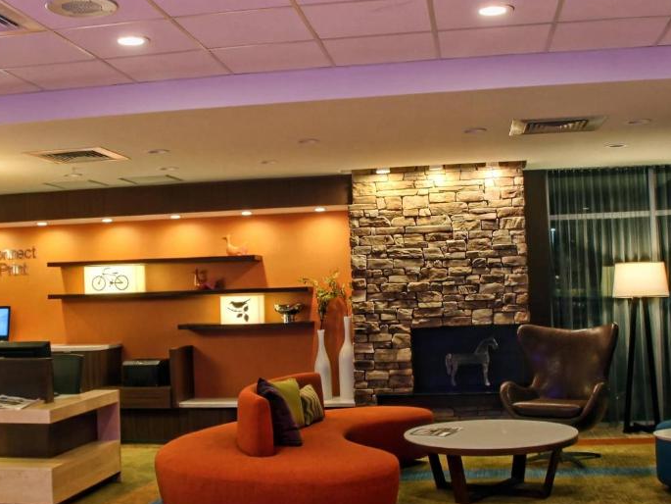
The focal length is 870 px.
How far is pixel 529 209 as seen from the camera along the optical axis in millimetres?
8875

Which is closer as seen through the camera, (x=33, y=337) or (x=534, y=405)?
(x=534, y=405)

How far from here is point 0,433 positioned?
242 inches

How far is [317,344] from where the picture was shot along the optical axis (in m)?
8.88

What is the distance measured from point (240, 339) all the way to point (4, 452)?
10.9 feet

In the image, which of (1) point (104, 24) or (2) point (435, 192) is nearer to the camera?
(1) point (104, 24)

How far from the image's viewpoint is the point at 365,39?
16.1 feet

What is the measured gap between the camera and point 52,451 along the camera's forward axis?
6.11m

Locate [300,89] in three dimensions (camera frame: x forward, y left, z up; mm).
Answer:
(5487, 224, 1026)

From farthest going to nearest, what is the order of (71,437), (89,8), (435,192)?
(435,192), (71,437), (89,8)

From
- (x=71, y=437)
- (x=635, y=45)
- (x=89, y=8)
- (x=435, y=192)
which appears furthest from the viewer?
(x=435, y=192)

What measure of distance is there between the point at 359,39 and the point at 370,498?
8.43ft

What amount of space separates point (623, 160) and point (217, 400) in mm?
4666

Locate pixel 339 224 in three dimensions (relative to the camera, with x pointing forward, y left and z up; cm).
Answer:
(910, -4, 29)

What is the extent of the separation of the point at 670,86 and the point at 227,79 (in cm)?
278

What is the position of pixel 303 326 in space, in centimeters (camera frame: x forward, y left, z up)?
(891, 33, -76)

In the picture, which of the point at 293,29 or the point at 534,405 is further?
the point at 534,405

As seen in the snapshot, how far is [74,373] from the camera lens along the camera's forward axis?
6617 millimetres

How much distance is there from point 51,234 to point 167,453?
15.8ft

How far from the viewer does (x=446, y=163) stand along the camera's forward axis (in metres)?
8.41

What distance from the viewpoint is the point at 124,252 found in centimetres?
949

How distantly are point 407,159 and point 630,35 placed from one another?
3.17 m

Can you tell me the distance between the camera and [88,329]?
9.42 m
